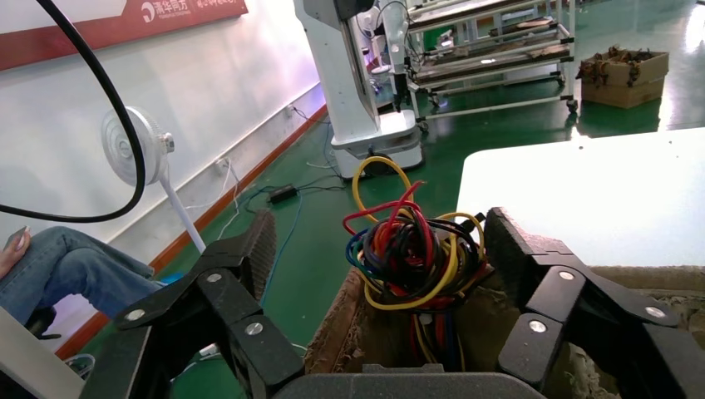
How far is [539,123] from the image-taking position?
2.602 meters

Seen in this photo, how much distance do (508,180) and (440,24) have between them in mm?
2179

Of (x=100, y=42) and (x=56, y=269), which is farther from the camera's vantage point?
(x=100, y=42)

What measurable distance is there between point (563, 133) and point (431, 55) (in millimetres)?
1441

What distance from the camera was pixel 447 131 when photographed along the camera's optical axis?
116.38 inches

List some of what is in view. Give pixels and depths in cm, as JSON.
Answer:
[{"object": "white tabletop", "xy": [581, 191], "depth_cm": 63.0}]

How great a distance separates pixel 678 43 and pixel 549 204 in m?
3.751

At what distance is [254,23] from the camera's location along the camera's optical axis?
330.4 cm

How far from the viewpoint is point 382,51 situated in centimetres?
555.8

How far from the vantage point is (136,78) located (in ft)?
7.248

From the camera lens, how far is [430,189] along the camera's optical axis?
90.22 inches

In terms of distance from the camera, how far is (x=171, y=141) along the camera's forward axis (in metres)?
1.702

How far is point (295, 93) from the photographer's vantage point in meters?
3.954

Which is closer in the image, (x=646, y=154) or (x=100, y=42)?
(x=646, y=154)

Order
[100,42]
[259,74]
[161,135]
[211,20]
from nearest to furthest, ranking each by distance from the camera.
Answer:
1. [161,135]
2. [100,42]
3. [211,20]
4. [259,74]

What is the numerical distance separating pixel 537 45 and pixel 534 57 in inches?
5.89

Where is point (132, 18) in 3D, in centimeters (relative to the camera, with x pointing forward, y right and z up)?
(214.9, -133.7, 110.5)

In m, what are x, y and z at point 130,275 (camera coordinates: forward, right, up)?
(1.557, -0.973, -0.313)
